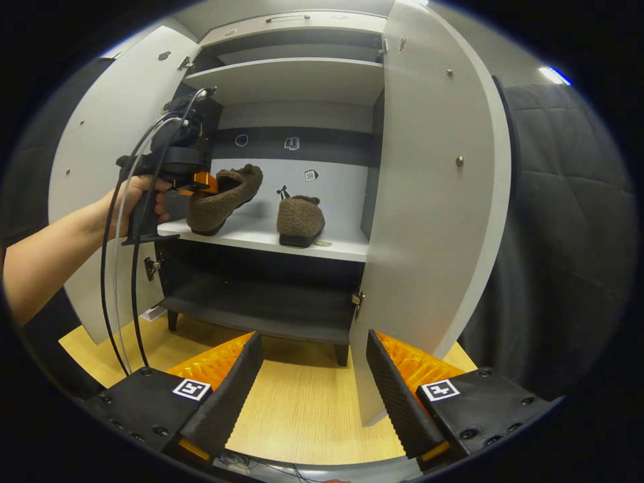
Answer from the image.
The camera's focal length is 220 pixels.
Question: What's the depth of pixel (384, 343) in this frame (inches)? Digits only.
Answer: 5

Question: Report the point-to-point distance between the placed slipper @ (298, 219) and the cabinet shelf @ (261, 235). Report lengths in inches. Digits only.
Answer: 5

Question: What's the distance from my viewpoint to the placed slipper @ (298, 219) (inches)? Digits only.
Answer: 14

